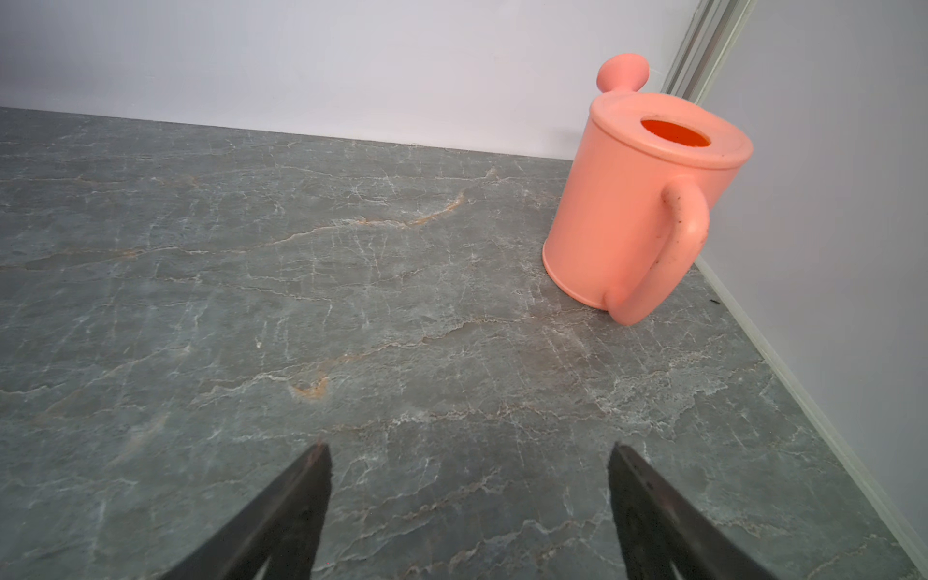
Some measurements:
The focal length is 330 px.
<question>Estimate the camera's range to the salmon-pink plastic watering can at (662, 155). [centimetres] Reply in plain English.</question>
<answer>Seen from the camera, the salmon-pink plastic watering can at (662, 155) lies at a depth of 17.4 cm.</answer>
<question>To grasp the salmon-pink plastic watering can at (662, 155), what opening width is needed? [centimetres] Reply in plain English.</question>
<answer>The salmon-pink plastic watering can at (662, 155) is approximately 9.1 cm in width.</answer>
